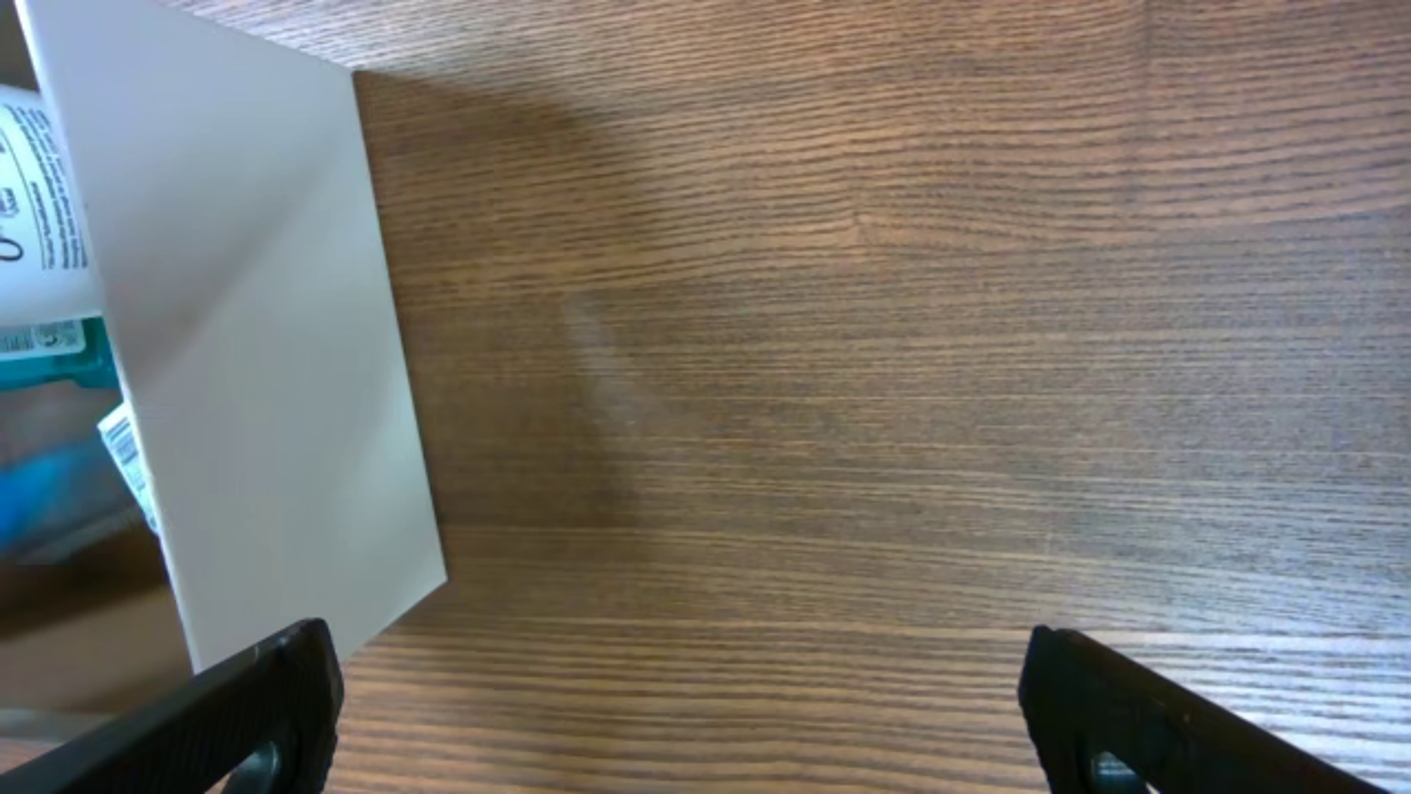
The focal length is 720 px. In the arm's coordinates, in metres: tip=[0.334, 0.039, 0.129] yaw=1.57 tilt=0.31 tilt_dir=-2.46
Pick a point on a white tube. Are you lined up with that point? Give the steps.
White tube: at (47, 276)
Where the gripper would land: (788, 423)
Error right in the picture: about -0.158 m
Error up in the picture: about 0.048 m
Picture right, in the arm's axes = (cos(yaw), sin(yaw)) = (cos(1.57), sin(1.57)) = (0.001, 1.000)
Picture up, in the arm's axes = (-sin(yaw), cos(yaw)) = (-1.000, 0.001)
Move = error right * picture right + error up * picture up = -0.158 * (0.001, 1.000) + 0.048 * (-1.000, 0.001) = (-0.048, -0.158) m
Target = tip + move = (0.334, 0.039) + (-0.048, -0.158) = (0.286, -0.119) m
Distance to move = sqrt((-0.048)^2 + (-0.158)^2) = 0.165 m
Lined up (within 0.02 m)? 0.165 >= 0.02, so no
